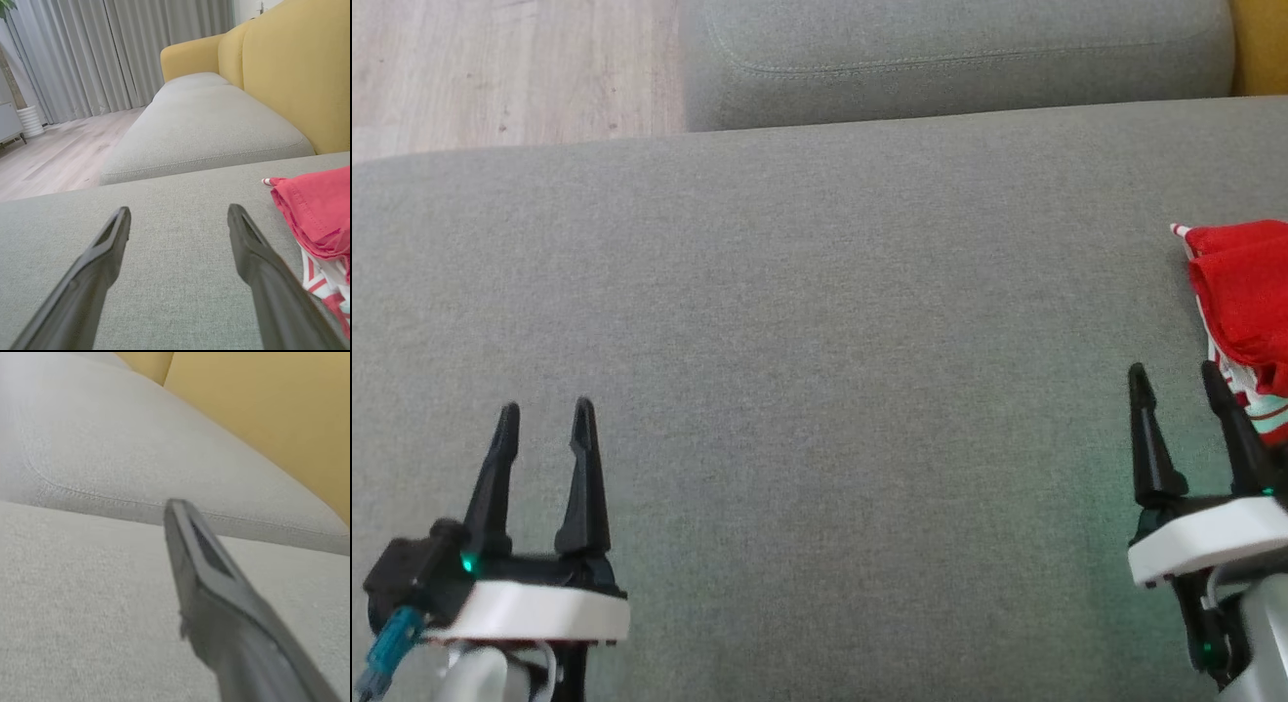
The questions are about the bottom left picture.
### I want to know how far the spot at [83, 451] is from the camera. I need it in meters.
The camera is 0.673 meters from the spot at [83, 451].

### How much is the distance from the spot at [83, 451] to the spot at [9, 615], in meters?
0.432 meters or so.

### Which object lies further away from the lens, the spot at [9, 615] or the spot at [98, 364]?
It's the spot at [98, 364].

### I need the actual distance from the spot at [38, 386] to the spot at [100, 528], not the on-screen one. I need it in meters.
That's roughly 0.643 meters.

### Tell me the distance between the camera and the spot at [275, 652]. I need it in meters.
About 0.074 meters.

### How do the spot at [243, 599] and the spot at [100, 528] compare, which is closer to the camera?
The closer one is the spot at [243, 599].

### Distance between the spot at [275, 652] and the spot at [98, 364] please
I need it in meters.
Just about 1.465 meters.

